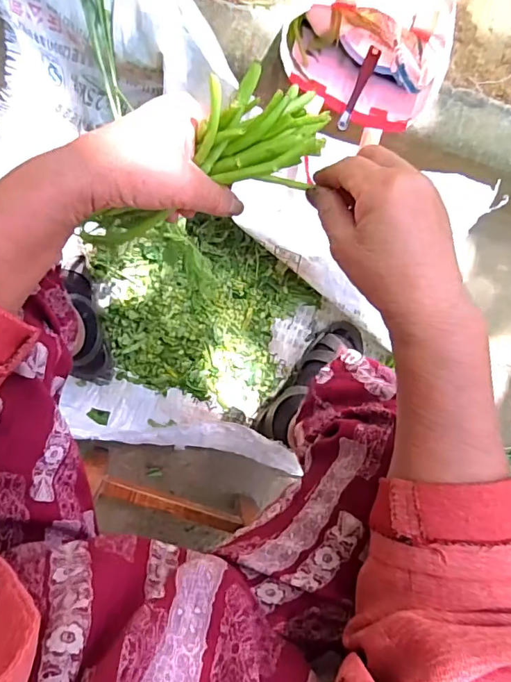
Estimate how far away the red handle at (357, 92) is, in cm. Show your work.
Endpoints: (376, 48), (339, 130)
Actual span: about 12.2 cm
Span in pixels = sqrt((376 - 339)^2 + (130 - 48)^2) = 90 px
Focal length: about 480 px
Depth = focal length * actual span / span in pixels = 480 * 12.2 / 90 = 65.1 cm
